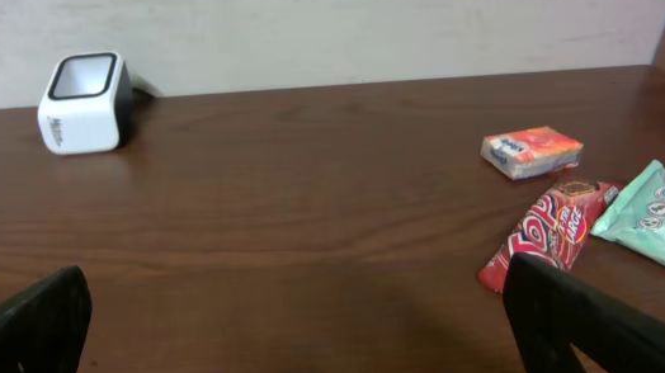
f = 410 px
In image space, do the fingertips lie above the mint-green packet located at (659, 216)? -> no
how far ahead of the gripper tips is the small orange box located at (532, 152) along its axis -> 27.5 cm
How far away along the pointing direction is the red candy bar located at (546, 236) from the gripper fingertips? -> 18.0 cm
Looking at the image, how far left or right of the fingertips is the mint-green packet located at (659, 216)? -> 27.1 cm right
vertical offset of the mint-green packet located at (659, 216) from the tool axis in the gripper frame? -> 9.8 cm down
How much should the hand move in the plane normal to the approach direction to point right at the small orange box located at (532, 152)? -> 22.7 cm right, 9.1 cm down
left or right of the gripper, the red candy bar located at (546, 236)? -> right
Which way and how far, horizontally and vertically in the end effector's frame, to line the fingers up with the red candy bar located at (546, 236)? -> 19.3 cm right, 11.6 cm down
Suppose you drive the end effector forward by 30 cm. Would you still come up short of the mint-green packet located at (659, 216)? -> no
